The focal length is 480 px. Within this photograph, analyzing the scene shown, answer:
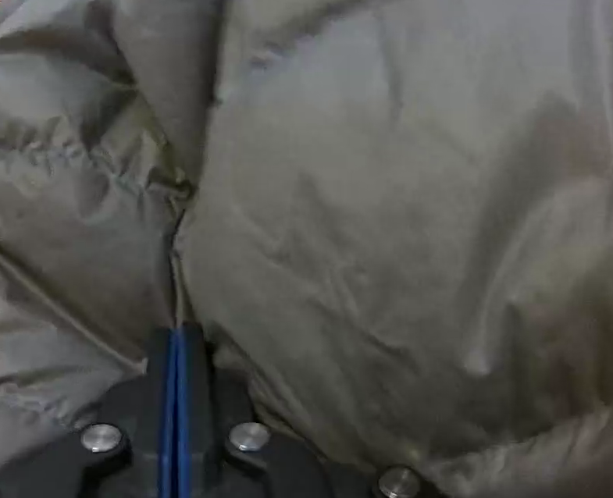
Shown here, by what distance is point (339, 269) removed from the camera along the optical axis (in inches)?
3.45

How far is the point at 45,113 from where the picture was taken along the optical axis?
0.385 ft

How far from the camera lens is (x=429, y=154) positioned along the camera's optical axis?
76mm

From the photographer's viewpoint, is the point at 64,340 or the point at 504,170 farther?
the point at 64,340

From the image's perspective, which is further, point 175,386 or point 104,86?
point 104,86

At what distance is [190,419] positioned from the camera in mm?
82

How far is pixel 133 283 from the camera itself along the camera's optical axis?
11.5 cm

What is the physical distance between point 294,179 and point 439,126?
0.100 ft

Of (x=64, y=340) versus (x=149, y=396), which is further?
(x=64, y=340)

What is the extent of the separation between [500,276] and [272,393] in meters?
0.05

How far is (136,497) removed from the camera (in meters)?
0.07

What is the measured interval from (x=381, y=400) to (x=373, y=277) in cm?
2.2

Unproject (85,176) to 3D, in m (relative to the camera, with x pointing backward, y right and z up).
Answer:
(-0.116, -0.058, 0.019)

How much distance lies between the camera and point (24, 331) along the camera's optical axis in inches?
4.26

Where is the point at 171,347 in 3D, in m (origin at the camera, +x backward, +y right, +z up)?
(-0.105, -0.030, -0.023)

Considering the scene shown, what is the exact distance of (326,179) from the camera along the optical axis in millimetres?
87

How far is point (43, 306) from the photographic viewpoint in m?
0.12

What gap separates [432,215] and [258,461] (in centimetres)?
4.9

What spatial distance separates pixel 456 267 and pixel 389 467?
1.38 inches

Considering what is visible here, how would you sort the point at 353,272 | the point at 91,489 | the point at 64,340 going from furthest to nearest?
the point at 64,340, the point at 353,272, the point at 91,489

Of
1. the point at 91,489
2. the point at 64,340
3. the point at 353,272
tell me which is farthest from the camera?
the point at 64,340

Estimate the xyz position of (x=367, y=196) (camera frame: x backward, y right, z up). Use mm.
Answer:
(-82, 11, 9)

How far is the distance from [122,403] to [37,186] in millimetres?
65
